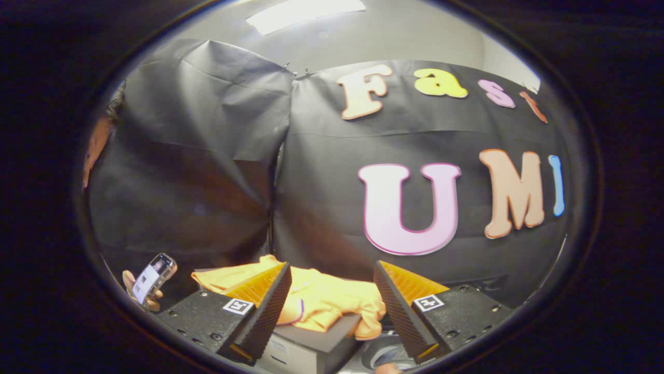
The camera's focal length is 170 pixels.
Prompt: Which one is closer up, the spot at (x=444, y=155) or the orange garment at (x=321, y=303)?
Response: orange garment at (x=321, y=303)

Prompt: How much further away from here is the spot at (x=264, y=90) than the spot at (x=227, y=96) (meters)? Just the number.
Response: 0.138

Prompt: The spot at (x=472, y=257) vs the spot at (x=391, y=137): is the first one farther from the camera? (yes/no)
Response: No

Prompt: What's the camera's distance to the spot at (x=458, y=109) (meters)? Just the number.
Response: 0.385

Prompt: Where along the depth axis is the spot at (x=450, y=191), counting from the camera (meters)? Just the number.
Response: 0.366

